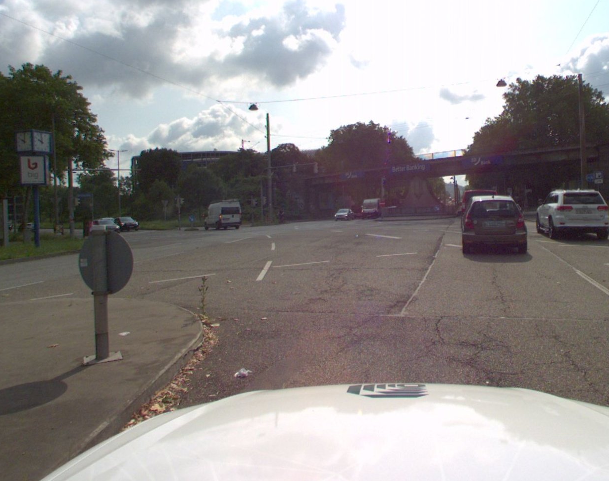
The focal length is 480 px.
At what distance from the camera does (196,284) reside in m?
11.4

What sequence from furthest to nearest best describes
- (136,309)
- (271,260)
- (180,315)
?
(271,260) > (136,309) > (180,315)

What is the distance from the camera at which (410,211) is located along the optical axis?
5479 cm

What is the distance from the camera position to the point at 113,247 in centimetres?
2661

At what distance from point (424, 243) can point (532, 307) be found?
10.1 metres

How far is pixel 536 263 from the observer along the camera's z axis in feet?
36.7

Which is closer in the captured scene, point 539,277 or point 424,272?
point 539,277

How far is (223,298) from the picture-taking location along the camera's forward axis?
9.04m

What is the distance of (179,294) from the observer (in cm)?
963

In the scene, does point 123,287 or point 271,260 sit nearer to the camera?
point 123,287

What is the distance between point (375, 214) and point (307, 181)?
19.9 meters

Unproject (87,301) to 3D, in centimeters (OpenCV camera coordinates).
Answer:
(-348, 96, 878)

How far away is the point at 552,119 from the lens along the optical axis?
71.1m

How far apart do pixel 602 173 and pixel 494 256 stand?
34.7 metres

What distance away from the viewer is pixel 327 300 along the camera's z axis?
827 cm

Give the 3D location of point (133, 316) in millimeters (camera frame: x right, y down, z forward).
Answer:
(-2267, 1005, 7230)

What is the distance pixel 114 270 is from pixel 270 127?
151ft

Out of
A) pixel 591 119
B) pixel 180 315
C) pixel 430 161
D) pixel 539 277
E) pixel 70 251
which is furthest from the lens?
pixel 591 119

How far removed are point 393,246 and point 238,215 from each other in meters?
30.4

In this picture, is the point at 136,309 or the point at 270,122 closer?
the point at 136,309

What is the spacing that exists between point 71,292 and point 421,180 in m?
51.2

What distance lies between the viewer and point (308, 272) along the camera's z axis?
1151cm

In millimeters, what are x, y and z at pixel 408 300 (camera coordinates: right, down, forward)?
(1775, 972, 7870)
